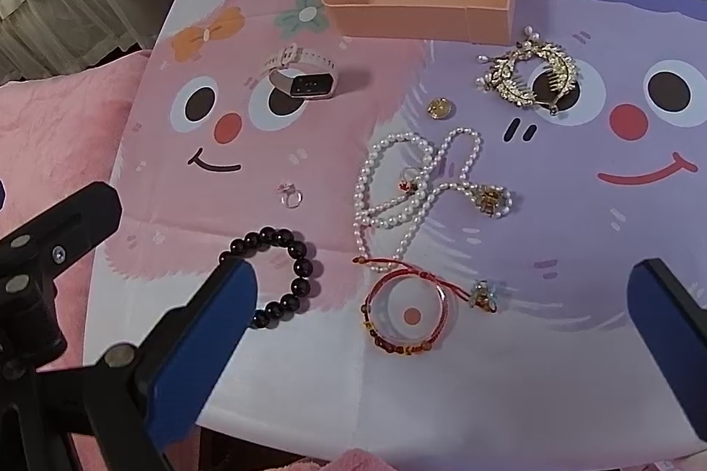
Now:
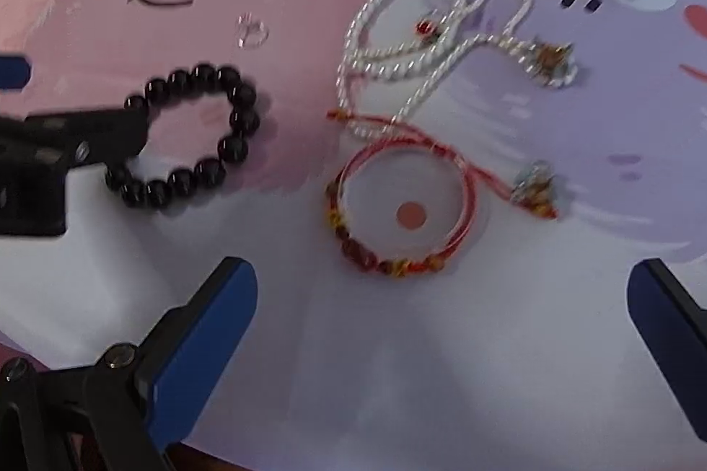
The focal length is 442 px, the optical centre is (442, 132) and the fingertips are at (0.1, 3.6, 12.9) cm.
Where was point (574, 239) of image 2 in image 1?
[511, 322]
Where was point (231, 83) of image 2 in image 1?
[288, 241]
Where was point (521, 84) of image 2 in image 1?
[474, 217]
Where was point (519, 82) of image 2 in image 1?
[473, 216]
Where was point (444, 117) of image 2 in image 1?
[424, 251]
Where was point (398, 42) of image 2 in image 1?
[390, 197]
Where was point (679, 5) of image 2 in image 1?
[606, 110]
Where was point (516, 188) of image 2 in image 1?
[471, 295]
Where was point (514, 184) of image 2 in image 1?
[470, 292]
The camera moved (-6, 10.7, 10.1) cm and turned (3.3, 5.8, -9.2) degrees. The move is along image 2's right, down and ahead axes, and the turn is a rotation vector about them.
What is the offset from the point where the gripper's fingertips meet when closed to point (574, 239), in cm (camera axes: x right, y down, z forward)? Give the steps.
Same point in image 1: (511, 322)
Lens distortion: large, but it has little effect on this depth
Without the rotation = (511, 322) rotated by (-3.3, -5.8, 9.2) degrees = (433, 357)
Disparity in x = 433 - 574 = -141 px
Pixels from centre = 433 - 442 = -9 px
Depth = (focal length * move right - pixels from centre * move ahead) / disparity = (442 * (-6) - (-9) * 10.1) / (-141) = (-2652 - (-90.9)) / (-141) = -2561.1 / (-141) = 18.2 cm
Right of the camera: about 5.7 cm
Down from the camera: about 4.6 cm
Offset = (right, down, depth) - fingertips = (5.7, 4.6, 18.2) - (0.1, 3.6, 12.9) = (5.6, 1.0, 5.3) cm
Is that point where the fingertips would close? no
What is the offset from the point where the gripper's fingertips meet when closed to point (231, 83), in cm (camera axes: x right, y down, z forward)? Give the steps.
Same point in image 1: (288, 241)
Lens distortion: too large to triangulate
Depth: about 20.7 cm
Right of the camera: about -10.8 cm
Down from the camera: about -2.5 cm
Offset = (right, down, depth) - fingertips = (-10.8, -2.5, 20.7) - (0.1, 3.6, 12.9) = (-10.9, -6.1, 7.8) cm
Is that point where the fingertips would close? no
